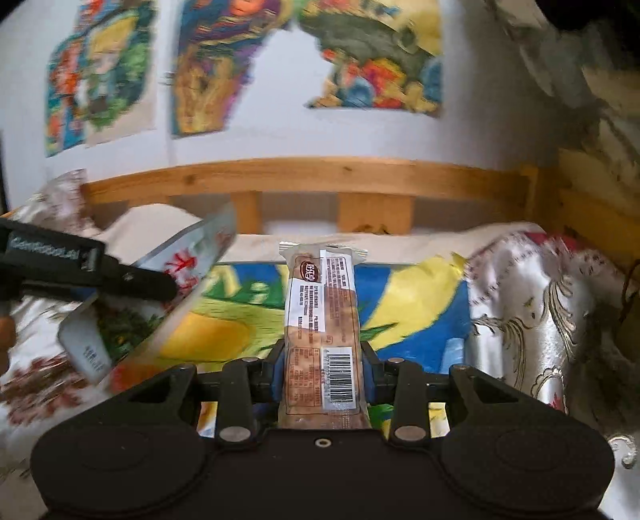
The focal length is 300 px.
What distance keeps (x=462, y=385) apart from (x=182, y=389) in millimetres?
78

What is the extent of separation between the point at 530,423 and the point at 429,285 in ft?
0.965

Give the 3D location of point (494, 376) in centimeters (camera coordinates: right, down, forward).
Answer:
(15.3, 9.0, 22.7)

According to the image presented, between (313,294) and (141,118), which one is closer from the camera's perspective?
(313,294)

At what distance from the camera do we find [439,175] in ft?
1.402

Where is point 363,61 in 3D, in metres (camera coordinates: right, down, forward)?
(0.069, -0.374, 0.420)

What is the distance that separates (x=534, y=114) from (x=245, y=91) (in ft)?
1.786

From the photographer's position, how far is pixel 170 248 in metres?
0.176

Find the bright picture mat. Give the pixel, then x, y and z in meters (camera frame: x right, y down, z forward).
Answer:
[420, 303], at (0.110, 0.031, 0.330)

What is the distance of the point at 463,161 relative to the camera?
46.8 cm

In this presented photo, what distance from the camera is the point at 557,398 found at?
0.151 m

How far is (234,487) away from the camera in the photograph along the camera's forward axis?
0.134 feet

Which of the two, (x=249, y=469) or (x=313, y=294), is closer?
(x=249, y=469)

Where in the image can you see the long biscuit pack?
[320, 324]

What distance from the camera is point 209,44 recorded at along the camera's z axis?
426mm

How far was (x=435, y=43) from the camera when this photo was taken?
37.9 cm

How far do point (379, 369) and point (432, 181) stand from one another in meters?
0.409

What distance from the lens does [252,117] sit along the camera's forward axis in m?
0.492

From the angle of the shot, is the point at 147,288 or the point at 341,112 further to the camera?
the point at 341,112

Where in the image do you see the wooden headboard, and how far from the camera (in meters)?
(303,176), 0.463 meters
